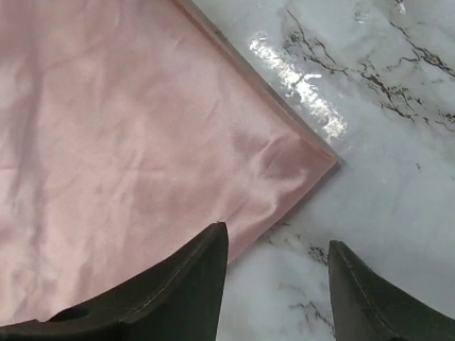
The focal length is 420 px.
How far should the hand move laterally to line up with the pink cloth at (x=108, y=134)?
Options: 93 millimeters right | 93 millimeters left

93 millimeters left

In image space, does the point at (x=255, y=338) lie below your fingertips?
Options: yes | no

yes

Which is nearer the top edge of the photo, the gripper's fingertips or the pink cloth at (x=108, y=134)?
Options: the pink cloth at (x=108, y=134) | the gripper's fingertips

the pink cloth at (x=108, y=134)

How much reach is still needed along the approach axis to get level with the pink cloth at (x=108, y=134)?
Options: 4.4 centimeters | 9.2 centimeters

9.2 centimeters

